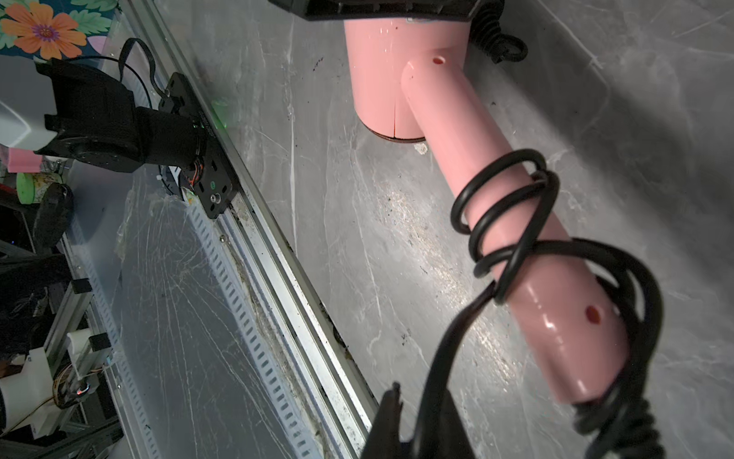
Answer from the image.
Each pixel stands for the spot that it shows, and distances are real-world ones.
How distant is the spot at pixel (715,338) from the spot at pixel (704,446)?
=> ~66 mm
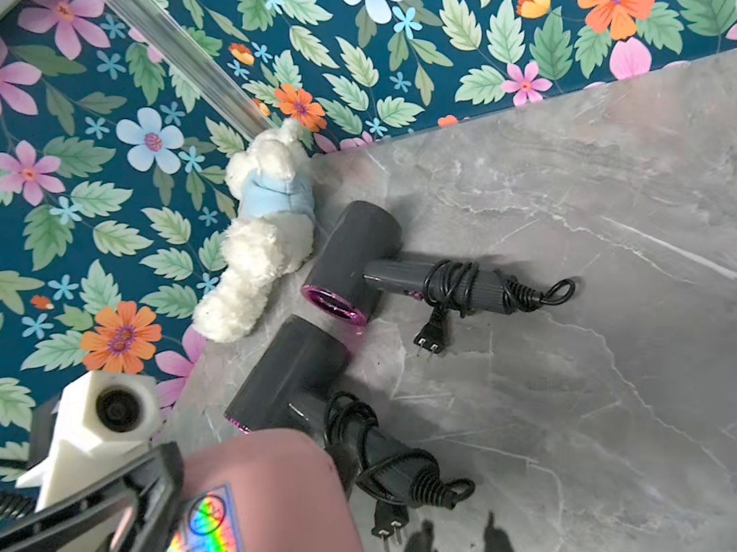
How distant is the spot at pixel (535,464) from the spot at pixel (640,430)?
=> ~77 mm
